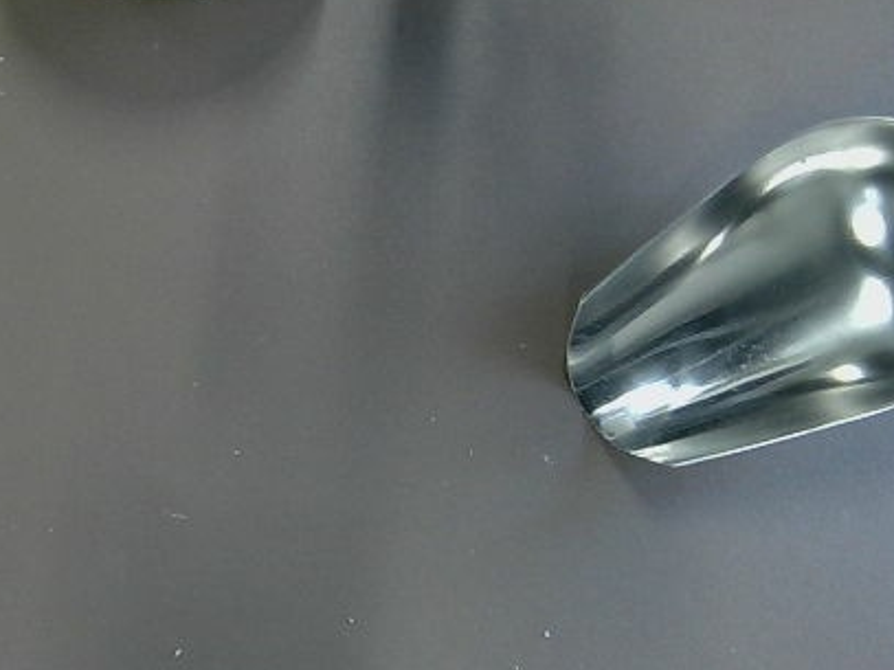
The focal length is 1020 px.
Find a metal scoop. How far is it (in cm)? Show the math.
Pixel: (846, 275)
Opposite edges: (746, 173), (867, 414)
Span in the image = sqrt((867 - 746)^2 + (414 - 173)^2) = 270 px
Real span: about 9.6 cm
Depth = focal length * real span / span in the image = 1020 * 9.6 / 270 = 36.3 cm
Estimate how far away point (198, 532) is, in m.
0.379
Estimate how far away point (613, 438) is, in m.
0.371
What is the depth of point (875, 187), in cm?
35.2
